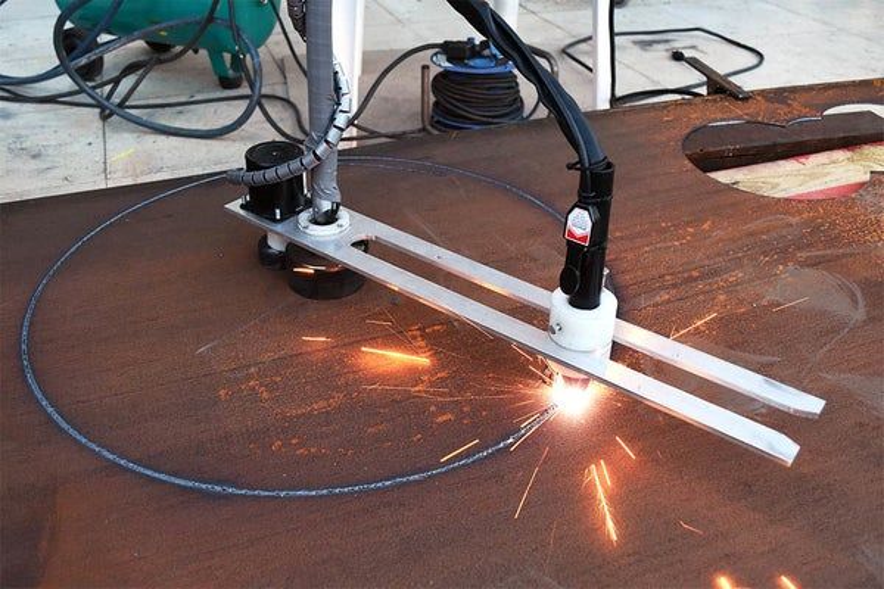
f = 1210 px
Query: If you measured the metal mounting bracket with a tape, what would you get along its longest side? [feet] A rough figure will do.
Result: 2 ft
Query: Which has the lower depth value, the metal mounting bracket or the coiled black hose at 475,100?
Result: the metal mounting bracket
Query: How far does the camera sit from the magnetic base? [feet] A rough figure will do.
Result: 5 ft
